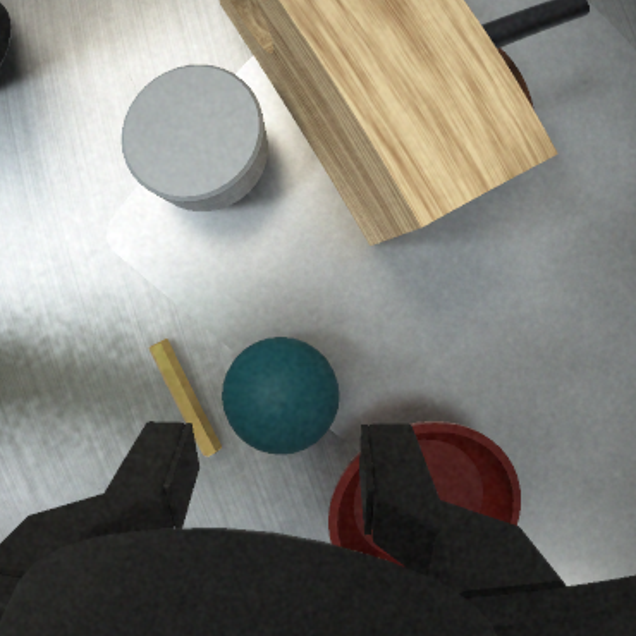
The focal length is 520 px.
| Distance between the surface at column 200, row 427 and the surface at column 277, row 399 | 4.9 cm |
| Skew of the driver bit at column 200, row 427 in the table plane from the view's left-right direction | 66 deg |
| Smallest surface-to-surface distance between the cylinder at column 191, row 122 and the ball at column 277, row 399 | 4.9 cm |
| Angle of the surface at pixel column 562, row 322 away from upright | 90 deg |
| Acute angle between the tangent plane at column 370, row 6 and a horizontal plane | 0 deg |
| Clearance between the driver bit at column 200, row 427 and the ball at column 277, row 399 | 1.6 cm |
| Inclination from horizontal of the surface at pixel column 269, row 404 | 10 deg |
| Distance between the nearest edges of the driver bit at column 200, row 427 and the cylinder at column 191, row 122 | 4.8 cm |
